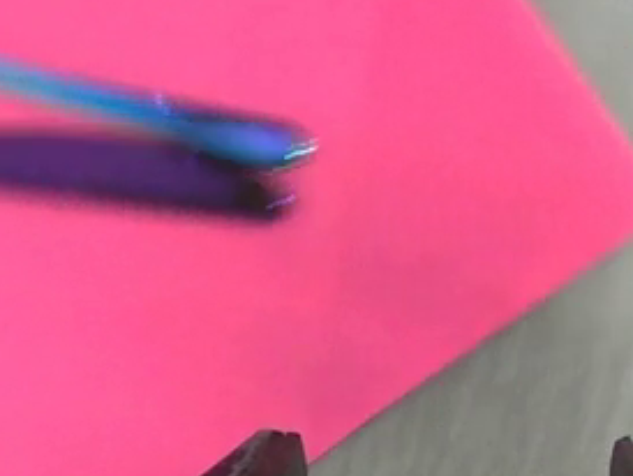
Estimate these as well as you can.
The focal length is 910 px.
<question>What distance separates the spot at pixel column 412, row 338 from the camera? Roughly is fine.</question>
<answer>22 cm.</answer>
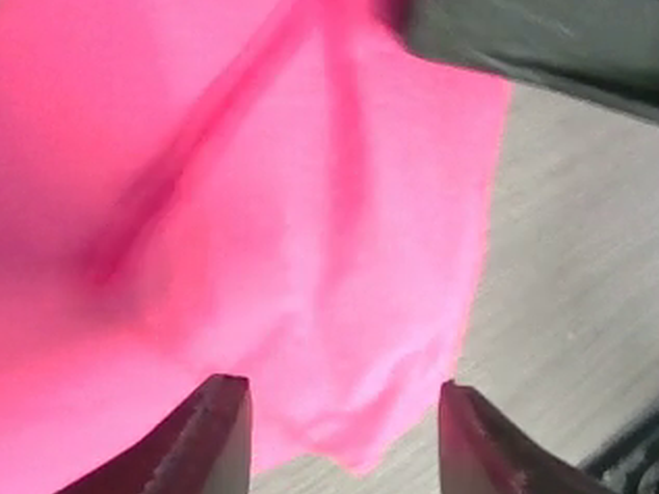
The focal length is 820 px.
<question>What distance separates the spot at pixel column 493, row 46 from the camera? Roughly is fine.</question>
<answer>15 cm.</answer>
